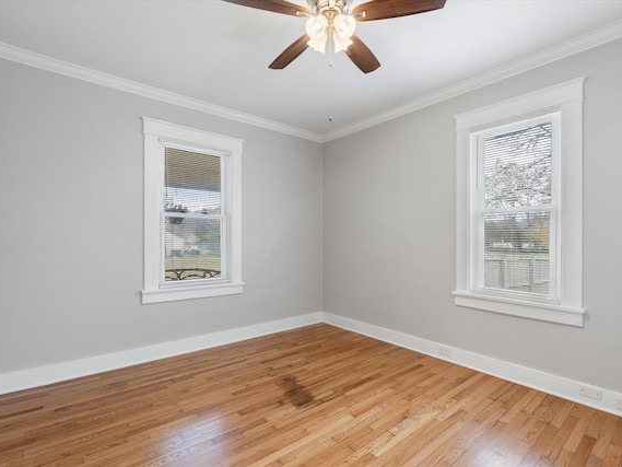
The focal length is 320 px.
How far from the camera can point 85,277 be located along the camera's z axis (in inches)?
119

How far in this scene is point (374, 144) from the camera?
4075mm

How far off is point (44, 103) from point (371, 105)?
10.5 feet

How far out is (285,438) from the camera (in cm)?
205

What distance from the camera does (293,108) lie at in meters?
3.84

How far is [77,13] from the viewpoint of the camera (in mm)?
2247

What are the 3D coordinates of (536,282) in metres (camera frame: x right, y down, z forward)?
(1.96, 0.43, 2.73)

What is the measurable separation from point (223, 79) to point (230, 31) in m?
0.77

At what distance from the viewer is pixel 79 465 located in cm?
183

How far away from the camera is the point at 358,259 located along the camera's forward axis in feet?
14.1

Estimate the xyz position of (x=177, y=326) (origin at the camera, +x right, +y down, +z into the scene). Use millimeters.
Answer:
(-1470, 1026, 3539)

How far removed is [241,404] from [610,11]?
386 centimetres

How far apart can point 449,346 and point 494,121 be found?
226 centimetres

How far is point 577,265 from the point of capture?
245 centimetres

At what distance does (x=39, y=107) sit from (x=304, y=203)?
3005 millimetres

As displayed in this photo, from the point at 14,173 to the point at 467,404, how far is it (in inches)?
163

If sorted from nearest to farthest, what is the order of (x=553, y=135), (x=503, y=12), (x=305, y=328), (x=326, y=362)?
(x=503, y=12) < (x=553, y=135) < (x=326, y=362) < (x=305, y=328)

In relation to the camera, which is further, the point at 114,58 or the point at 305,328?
the point at 305,328

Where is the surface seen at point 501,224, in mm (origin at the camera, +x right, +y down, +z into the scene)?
(1805, -83, 2977)

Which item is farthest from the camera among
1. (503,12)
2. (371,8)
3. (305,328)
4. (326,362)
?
(305,328)

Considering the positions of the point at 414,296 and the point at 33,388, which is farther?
the point at 414,296

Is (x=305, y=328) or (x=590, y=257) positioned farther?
(x=305, y=328)

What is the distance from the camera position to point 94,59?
2817 millimetres
